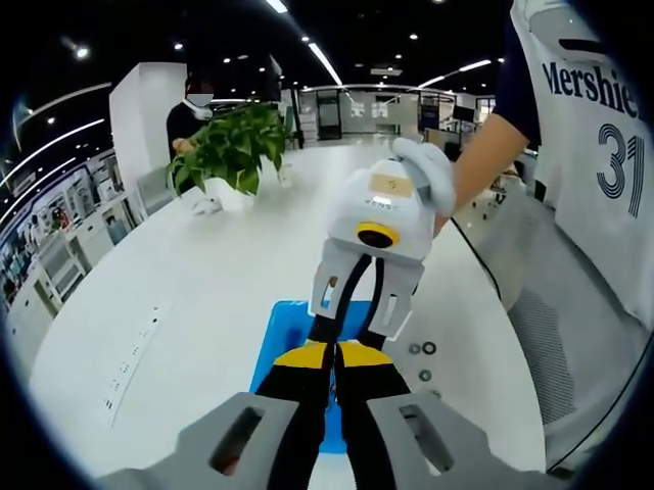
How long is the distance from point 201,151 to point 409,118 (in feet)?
20.456

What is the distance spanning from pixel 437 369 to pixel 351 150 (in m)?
1.491

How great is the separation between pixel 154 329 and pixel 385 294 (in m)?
0.376

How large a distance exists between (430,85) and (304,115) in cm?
390.0

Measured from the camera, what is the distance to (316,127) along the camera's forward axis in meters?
5.794

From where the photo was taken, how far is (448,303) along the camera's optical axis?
0.284 m

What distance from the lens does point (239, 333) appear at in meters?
0.269

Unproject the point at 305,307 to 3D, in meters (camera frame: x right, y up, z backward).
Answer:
(-0.031, -0.074, -0.252)

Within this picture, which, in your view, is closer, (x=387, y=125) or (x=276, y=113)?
(x=276, y=113)

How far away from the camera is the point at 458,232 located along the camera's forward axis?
444 mm

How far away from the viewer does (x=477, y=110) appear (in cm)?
408.1

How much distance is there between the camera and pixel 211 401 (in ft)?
0.583

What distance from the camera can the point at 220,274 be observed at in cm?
38.3

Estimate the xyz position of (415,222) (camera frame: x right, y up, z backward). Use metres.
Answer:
(0.049, 0.014, -0.118)

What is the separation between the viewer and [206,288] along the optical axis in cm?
35.0

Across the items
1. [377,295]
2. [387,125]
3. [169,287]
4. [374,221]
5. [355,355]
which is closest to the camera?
[355,355]

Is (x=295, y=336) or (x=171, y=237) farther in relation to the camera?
(x=171, y=237)

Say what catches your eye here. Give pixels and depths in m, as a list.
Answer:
- potted plant [230, 153]: 0.486 m
